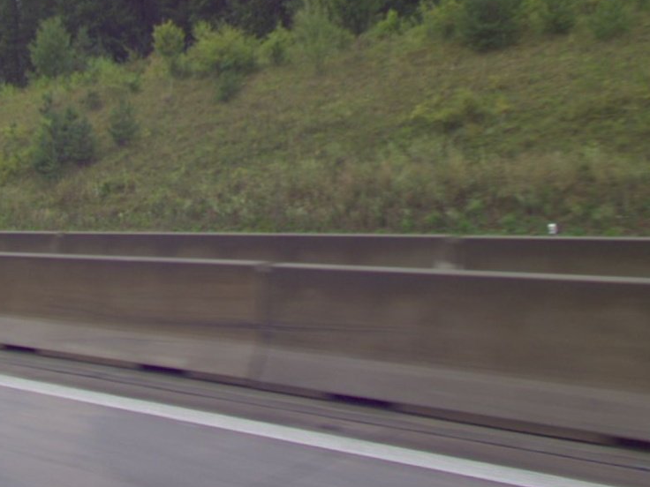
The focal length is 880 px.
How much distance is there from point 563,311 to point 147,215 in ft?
112

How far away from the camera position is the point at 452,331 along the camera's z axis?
263 inches

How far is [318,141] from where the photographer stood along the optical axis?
1535 inches

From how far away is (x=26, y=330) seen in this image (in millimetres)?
8969

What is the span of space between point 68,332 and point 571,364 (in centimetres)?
477

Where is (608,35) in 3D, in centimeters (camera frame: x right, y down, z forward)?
(1112, -819, 3845)

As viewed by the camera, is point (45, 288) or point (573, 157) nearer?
point (45, 288)

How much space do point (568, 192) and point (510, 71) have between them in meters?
10.6

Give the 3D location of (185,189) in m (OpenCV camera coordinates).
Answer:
(-6.29, -2.39, 39.50)

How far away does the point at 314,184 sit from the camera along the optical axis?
119 ft

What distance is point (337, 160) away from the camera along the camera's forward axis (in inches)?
1454

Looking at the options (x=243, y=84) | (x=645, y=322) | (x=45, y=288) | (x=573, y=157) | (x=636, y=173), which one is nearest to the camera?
(x=645, y=322)

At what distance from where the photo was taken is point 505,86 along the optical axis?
37679 mm

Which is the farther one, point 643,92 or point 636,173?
point 643,92

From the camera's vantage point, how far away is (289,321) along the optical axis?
24.2 feet

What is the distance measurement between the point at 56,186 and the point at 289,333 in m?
40.4

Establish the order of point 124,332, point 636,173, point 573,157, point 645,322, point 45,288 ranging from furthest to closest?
1. point 573,157
2. point 636,173
3. point 45,288
4. point 124,332
5. point 645,322

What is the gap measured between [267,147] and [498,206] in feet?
41.9

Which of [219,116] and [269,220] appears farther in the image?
[219,116]

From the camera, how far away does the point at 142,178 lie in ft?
140

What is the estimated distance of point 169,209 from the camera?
3847cm

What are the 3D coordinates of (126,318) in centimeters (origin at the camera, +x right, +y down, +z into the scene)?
(-189, 71, 829)

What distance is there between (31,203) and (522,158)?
25197 millimetres
